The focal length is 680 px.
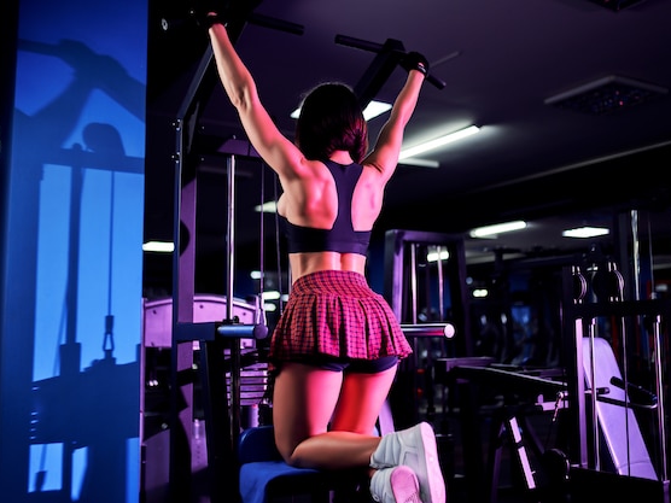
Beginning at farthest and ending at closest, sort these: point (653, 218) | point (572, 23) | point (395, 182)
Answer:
point (653, 218) → point (395, 182) → point (572, 23)

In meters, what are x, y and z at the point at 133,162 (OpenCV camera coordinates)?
(-0.78, -0.35, 2.63)

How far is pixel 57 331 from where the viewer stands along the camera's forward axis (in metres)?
2.42

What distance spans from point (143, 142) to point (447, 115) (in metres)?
3.65

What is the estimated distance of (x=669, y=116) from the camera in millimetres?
5841

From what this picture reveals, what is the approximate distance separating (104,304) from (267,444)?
965 mm

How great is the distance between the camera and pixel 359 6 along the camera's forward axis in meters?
3.86

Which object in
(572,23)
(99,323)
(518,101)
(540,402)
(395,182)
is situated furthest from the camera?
(395,182)

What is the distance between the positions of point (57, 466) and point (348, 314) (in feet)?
4.47

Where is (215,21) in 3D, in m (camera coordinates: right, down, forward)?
(-0.34, -0.64, 1.90)

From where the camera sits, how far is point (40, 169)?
8.05ft

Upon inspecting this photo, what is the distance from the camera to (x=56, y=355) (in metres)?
2.41

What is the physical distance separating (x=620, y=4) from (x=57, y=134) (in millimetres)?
3050

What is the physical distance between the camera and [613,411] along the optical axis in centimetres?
330

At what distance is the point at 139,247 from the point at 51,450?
786mm

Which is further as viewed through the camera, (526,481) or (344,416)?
(526,481)

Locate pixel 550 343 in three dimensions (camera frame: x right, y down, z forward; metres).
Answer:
(3.01, 1.28, 9.45)

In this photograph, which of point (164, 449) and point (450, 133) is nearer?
point (164, 449)

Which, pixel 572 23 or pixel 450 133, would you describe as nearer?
pixel 572 23

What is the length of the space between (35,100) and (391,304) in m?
1.87

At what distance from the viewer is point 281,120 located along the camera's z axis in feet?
19.2

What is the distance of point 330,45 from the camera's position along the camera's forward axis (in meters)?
4.36

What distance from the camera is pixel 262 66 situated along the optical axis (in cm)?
469
